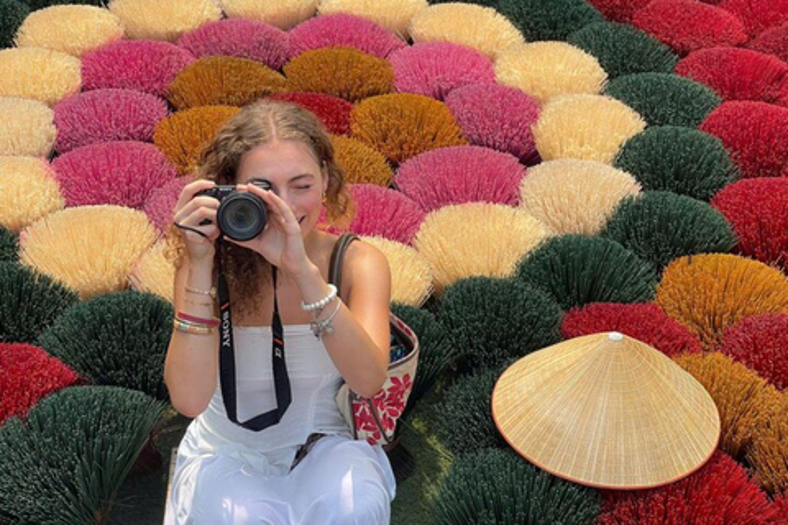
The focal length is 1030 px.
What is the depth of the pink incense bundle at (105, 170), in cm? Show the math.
Endpoints: (54, 174), (175, 174)
True size ≈ 37.8 cm
Size in the image = 175 - 54 = 121 px
Depth = focal length · true size / size in the image = 1030 · 37.8 / 121 = 321.8 cm
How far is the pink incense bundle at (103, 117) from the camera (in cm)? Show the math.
Endpoints: (54, 124), (167, 109)
True size ≈ 39.4 cm
Size in the image = √((167 - 54)² + (124 - 109)²) = 114 px
Depth = focal length · true size / size in the image = 1030 · 39.4 / 114 = 356.0 cm
